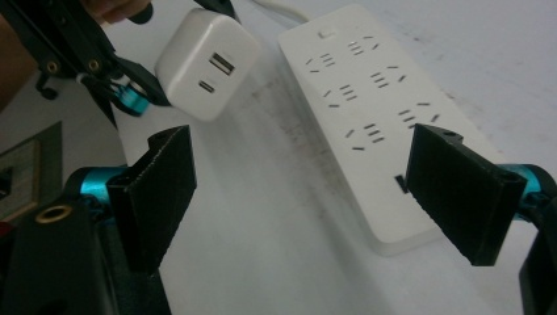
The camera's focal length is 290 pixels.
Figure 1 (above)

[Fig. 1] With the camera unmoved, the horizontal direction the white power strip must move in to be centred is left.
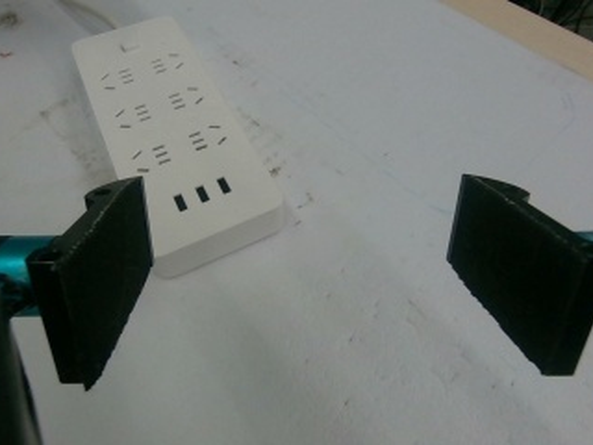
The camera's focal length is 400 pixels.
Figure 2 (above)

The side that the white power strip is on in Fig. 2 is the left.
